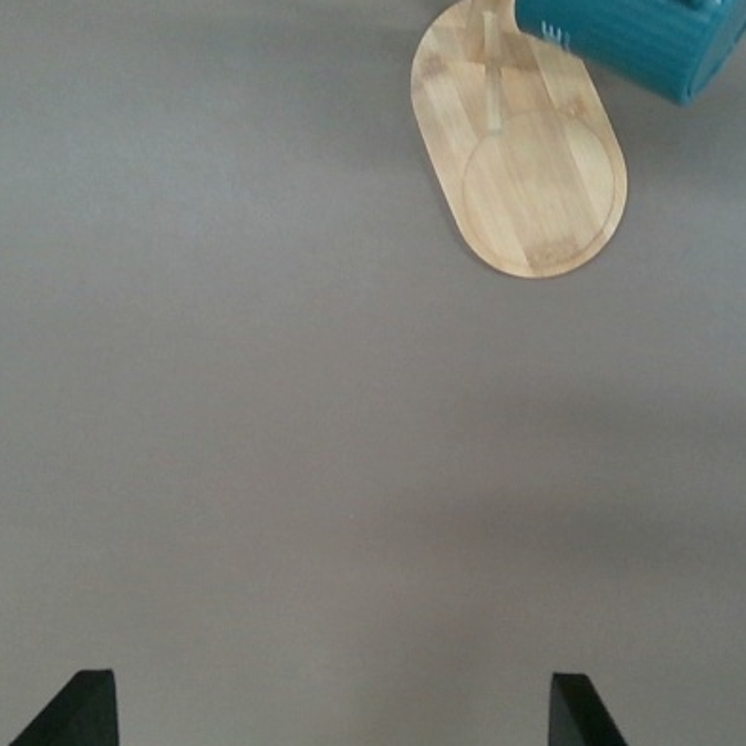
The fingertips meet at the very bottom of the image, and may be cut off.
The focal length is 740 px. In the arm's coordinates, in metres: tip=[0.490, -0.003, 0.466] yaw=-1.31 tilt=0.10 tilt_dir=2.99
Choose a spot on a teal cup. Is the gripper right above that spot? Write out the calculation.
Teal cup: pixel (665, 33)
Where the gripper would land: (388, 415)
Offset right in the image ≈ 0.138 m
Offset up in the image ≈ 0.214 m
Image right, in the arm's axes = (cos(yaw), sin(yaw)) = (cos(-1.31), sin(-1.31)) = (0.258, -0.966)
Image up, in the arm's axes = (-sin(yaw), cos(yaw)) = (0.966, 0.258)
Move = offset right × image right + offset up × image up = 0.138 × (0.258, -0.966) + 0.214 × (0.966, 0.258) = (0.242, -0.078) m
New position = tip + move = (0.490, -0.003) + (0.242, -0.078) = (0.732, -0.081) m
Distance to move = √(0.242² + (-0.078)²) = 0.254 m
Lined up (within 0.02 m)? 0.254 ≥ 0.02, so no
